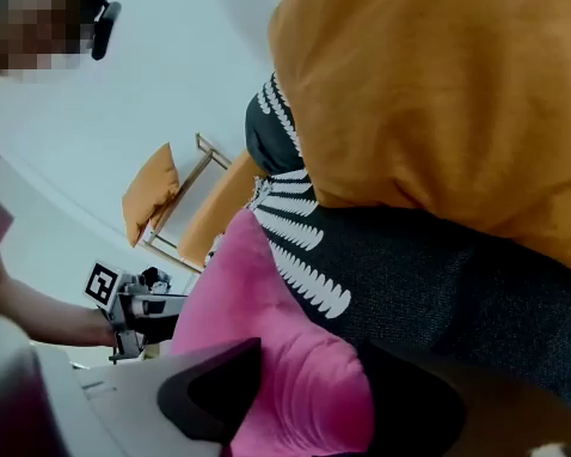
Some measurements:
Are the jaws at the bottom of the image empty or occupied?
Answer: Occupied
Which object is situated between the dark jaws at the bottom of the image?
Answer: A pink cushion
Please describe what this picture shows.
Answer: A wrist-mounted or hand-held gripper camera gives a tilted view of a pink cushion between the gripper's jaws, with a dark fabric bearing a white leaf-like pattern, orange cushions, a chair and another gripper device nearby.
Find the distance between the spot at pixel [312, 218] and the camera. Round it. Answer in a sentence.
Answer: The distance from the camera to the spot at pixel [312, 218] is 0.37 m.
